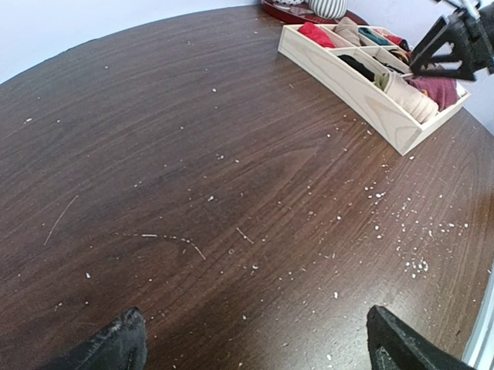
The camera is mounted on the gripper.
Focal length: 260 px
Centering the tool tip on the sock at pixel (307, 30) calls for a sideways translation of 8.2 cm to the right.
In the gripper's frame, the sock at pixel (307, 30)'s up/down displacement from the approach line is 17.6 cm up.
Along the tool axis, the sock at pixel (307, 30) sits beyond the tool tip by 38.6 cm.
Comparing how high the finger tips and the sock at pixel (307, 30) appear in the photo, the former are lower.
